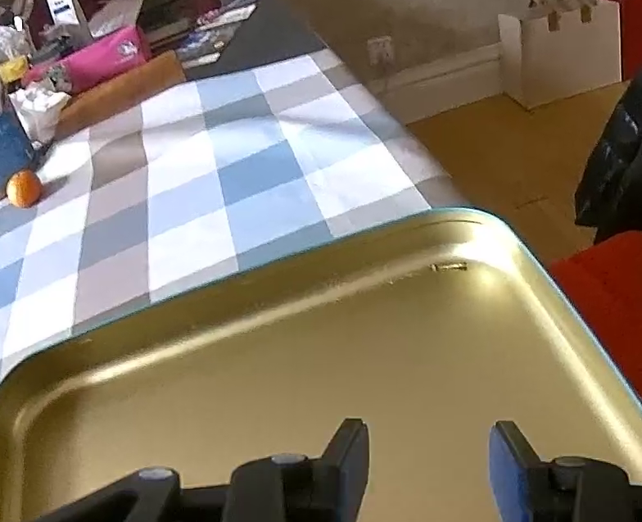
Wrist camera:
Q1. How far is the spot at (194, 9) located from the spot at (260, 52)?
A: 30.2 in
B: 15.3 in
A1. B

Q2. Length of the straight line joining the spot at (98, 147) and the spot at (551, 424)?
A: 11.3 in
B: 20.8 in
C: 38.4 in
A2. B

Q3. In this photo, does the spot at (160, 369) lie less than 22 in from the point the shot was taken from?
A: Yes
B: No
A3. A

